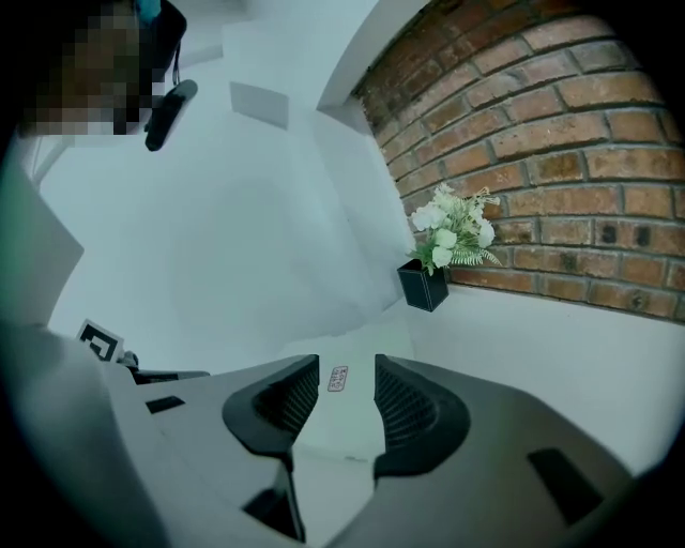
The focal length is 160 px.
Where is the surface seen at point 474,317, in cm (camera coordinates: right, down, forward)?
(29.8, 10.3, 31.1)

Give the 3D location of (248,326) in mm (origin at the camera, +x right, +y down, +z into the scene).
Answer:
(-339, 188, 497)

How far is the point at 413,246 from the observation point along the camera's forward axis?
547mm

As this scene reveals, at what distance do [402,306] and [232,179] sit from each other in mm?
702

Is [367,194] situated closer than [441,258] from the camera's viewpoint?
No

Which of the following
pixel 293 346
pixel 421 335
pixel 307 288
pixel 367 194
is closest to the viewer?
pixel 421 335

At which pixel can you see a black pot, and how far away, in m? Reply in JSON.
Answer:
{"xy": [424, 288], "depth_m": 0.380}

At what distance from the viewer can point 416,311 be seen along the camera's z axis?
0.427m

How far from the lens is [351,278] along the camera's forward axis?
60.7cm

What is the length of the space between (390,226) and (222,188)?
580 mm

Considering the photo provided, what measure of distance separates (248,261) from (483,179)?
68.7cm

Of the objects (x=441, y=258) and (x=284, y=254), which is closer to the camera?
(x=441, y=258)

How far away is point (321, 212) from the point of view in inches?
21.92

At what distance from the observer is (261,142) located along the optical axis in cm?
45.5

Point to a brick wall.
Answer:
[558,139]

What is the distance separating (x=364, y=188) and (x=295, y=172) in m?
0.264

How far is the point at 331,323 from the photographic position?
618mm

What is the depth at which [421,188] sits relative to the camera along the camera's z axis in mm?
419

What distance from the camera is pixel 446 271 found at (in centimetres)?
47.2
